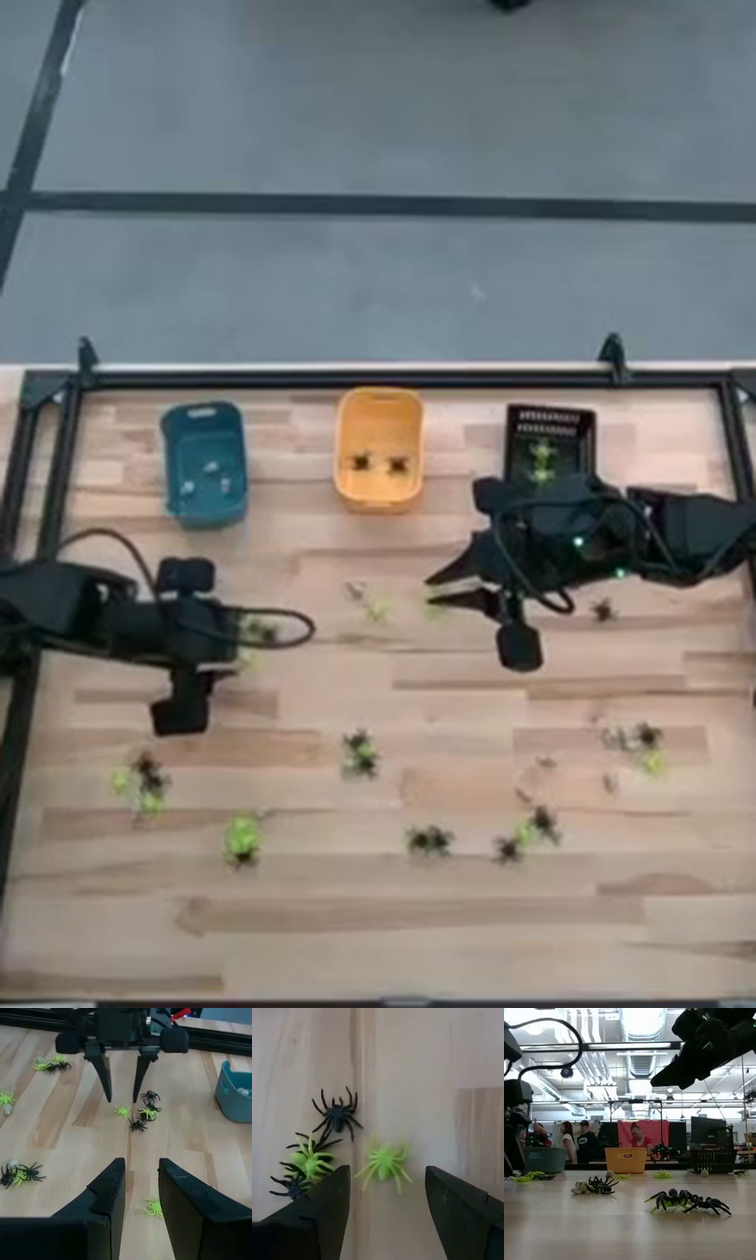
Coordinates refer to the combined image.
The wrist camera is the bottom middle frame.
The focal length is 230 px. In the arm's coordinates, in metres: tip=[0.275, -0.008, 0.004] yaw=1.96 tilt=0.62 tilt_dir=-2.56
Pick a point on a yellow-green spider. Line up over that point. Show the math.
Yellow-green spider: pixel (385, 1163)
Where the gripper would land: (390, 1177)
Error right in the image: about -0.002 m
Error up in the image: about 0.007 m
Image right, in the arm's axes = (cos(yaw), sin(yaw)) = (cos(1.96), sin(1.96)) = (-0.379, 0.925)
Image up, in the arm's axes = (-sin(yaw), cos(yaw)) = (-0.925, -0.379)
Move = error right * image right + error up * image up = -0.002 * (-0.379, 0.925) + 0.007 * (-0.925, -0.379) = (-0.006, -0.005) m
New position = tip + move = (0.275, -0.008) + (-0.006, -0.005) = (0.269, -0.013) m
Distance to move = sqrt((-0.006)^2 + (-0.005)^2) = 0.008 m
Already lined up (within 0.02 m)? 0.008 < 0.02, so yes
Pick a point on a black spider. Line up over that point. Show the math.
Black spider: pixel (337, 1115)
Where the gripper would land: (390, 1177)
Error right in the image: about -0.030 m
Error up in the image: about 0.036 m
Image right, in the arm's axes = (cos(yaw), sin(yaw)) = (cos(1.96), sin(1.96)) = (-0.379, 0.925)
Image up, in the arm's axes = (-sin(yaw), cos(yaw)) = (-0.925, -0.379)
Move = error right * image right + error up * image up = -0.030 * (-0.379, 0.925) + 0.036 * (-0.925, -0.379) = (-0.022, -0.041) m
New position = tip + move = (0.275, -0.008) + (-0.022, -0.041) = (0.253, -0.049) m
Distance to move = sqrt((-0.022)^2 + (-0.041)^2) = 0.047 m
Already lined up (within 0.02 m)? 0.047 >= 0.02, so no
